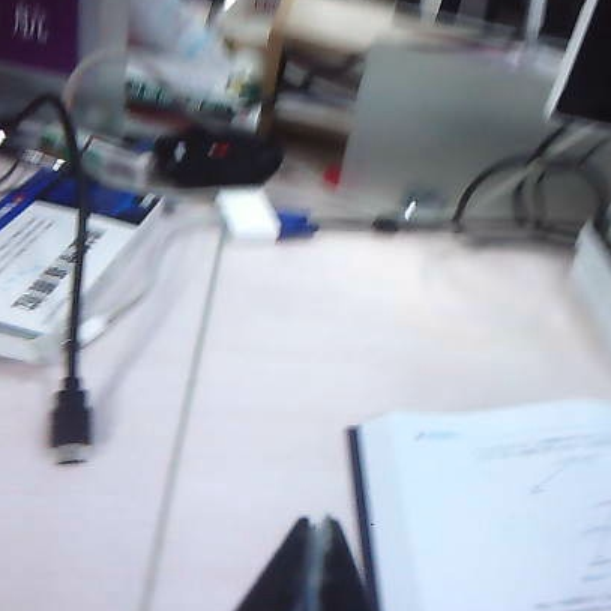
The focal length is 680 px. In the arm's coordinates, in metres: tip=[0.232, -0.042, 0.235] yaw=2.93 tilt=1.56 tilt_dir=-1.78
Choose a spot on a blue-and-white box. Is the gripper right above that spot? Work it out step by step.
Blue-and-white box: at (17, 267)
Going straight down, the gripper lands: below the picture
Error right in the picture: about -0.196 m
Error up in the picture: about 0.315 m
Picture right, in the arm's axes = (cos(yaw), sin(yaw)) = (cos(2.93), sin(2.93)) = (-0.978, 0.210)
Picture up, in the arm's axes = (-sin(yaw), cos(yaw)) = (-0.210, -0.978)
Move = error right * picture right + error up * picture up = -0.196 * (-0.978, 0.210) + 0.315 * (-0.210, -0.978) = (0.126, -0.349) m
New position = tip + move = (0.232, -0.042) + (0.126, -0.349) = (0.358, -0.391) m
Distance to move = sqrt(0.126^2 + (-0.349)^2) = 0.371 m
Lined up (within 0.02 m)? 0.371 >= 0.02, so no
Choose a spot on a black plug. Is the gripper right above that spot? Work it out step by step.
Black plug: at (71, 434)
Going straight down, the gripper lands: below the picture
Error right in the picture: about -0.119 m
Error up in the picture: about 0.203 m
Picture right, in the arm's axes = (cos(yaw), sin(yaw)) = (cos(2.93), sin(2.93)) = (-0.978, 0.210)
Picture up, in the arm's axes = (-sin(yaw), cos(yaw)) = (-0.210, -0.978)
Move = error right * picture right + error up * picture up = -0.119 * (-0.978, 0.210) + 0.203 * (-0.210, -0.978) = (0.074, -0.224) m
New position = tip + move = (0.232, -0.042) + (0.074, -0.224) = (0.306, -0.266) m
Distance to move = sqrt(0.074^2 + (-0.224)^2) = 0.236 m
Lined up (within 0.02 m)? 0.236 >= 0.02, so no
